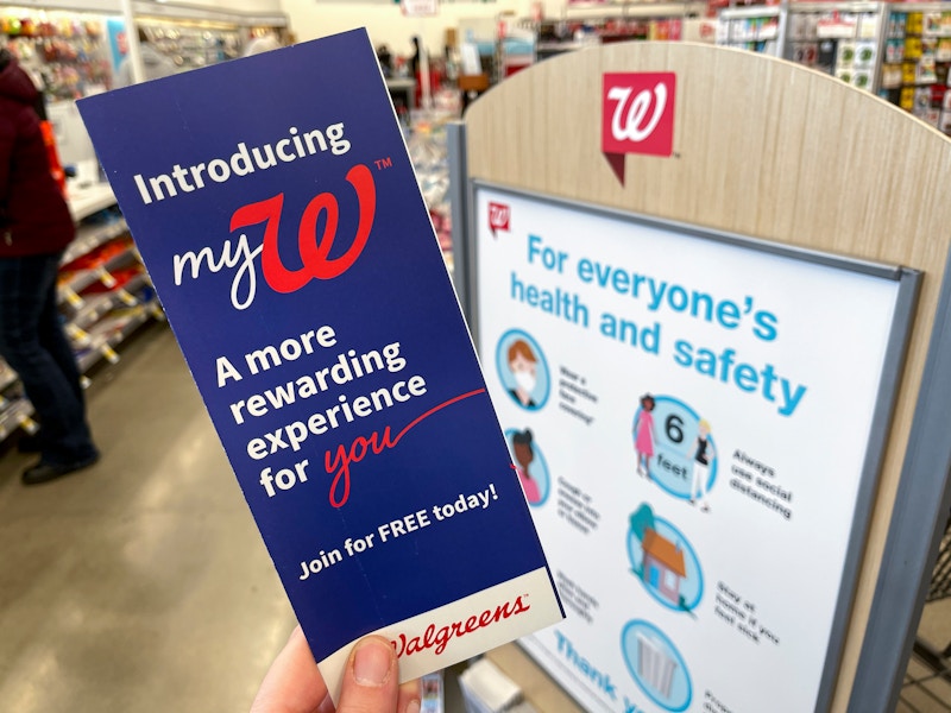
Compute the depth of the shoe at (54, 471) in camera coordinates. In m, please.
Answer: 3.76 m
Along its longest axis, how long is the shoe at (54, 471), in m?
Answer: 0.28 m
